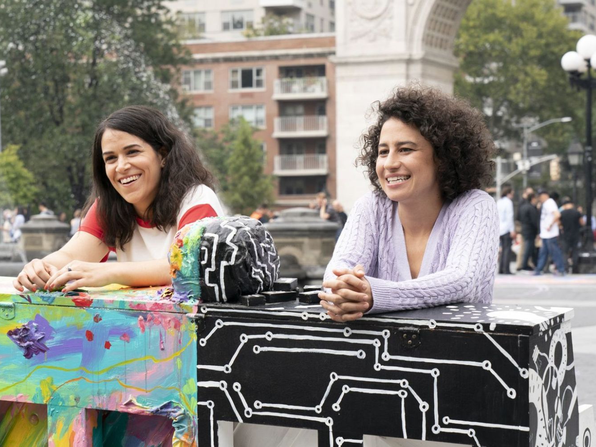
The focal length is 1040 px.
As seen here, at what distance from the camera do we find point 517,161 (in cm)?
6604

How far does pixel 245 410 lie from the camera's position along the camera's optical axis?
2.73m

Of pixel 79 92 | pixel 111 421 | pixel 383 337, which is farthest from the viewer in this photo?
pixel 79 92

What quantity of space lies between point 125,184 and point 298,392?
3.88 feet

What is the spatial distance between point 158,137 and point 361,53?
97.5 ft

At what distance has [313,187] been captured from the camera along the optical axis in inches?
2837

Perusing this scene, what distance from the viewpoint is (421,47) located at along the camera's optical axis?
31945 mm

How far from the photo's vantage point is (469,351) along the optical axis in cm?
238

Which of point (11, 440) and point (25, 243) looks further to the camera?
point (25, 243)

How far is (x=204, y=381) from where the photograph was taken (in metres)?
2.77

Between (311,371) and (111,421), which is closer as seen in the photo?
(311,371)

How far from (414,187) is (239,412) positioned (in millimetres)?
882

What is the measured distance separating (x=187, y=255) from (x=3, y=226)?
91.1 feet

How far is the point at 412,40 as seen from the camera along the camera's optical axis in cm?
3211

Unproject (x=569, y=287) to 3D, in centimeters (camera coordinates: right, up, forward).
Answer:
(475, -111, 1800)

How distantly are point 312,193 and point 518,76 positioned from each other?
1646cm

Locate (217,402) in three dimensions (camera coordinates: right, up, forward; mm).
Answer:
(-215, -477, 2760)

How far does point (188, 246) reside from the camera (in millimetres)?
2758

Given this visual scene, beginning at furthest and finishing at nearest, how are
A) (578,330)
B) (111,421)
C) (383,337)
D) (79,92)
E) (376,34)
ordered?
1. (79,92)
2. (376,34)
3. (578,330)
4. (111,421)
5. (383,337)

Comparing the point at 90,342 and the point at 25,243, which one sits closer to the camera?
the point at 90,342

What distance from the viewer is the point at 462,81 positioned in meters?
63.5

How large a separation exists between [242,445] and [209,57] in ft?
231

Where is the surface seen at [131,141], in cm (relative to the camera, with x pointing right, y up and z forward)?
(-56, 28, 352)
